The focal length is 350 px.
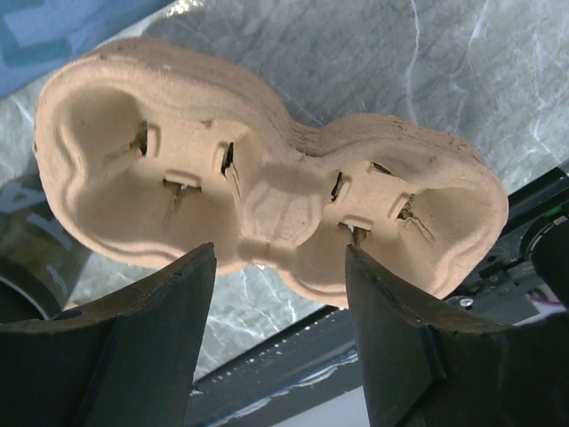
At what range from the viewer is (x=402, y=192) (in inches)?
8.15

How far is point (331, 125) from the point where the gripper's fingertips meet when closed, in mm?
66

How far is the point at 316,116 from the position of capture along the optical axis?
0.208m

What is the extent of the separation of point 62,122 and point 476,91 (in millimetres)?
210

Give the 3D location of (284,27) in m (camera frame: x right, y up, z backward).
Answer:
(-0.003, 0.096, -0.181)

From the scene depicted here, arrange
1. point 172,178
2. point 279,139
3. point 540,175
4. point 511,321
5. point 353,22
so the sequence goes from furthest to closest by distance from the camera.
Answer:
point 511,321 → point 540,175 → point 172,178 → point 353,22 → point 279,139

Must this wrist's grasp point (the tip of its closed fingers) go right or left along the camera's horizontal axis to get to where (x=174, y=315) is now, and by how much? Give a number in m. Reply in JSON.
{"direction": "left", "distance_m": 0.028}

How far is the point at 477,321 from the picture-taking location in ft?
0.235

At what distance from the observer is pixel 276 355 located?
1.170 feet

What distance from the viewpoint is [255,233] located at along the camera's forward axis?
0.569 ft

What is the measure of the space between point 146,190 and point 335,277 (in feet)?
0.387

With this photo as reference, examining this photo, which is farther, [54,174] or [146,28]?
[146,28]

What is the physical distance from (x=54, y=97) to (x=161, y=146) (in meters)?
0.062

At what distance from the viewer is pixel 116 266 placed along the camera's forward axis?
0.288m

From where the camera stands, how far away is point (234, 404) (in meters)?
0.420

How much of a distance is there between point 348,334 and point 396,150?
0.235m

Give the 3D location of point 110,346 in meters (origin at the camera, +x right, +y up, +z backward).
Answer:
(-0.035, -0.026, -0.066)

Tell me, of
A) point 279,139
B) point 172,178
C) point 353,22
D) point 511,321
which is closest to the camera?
point 279,139

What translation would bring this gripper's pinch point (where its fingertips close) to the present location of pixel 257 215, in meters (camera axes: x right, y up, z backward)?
(-0.011, 0.017, -0.019)

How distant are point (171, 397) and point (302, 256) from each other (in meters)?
0.109

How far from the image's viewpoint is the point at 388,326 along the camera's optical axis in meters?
0.084

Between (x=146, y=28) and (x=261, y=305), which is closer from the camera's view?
(x=146, y=28)

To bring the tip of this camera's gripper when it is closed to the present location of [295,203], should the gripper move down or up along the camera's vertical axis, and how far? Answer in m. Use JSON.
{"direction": "up", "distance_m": 0.022}

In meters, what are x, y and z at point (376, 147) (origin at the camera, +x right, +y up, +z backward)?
(0.036, 0.027, -0.146)

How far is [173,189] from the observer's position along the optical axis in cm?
20.3

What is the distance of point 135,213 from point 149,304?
118mm

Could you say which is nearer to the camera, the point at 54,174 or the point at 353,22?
the point at 54,174
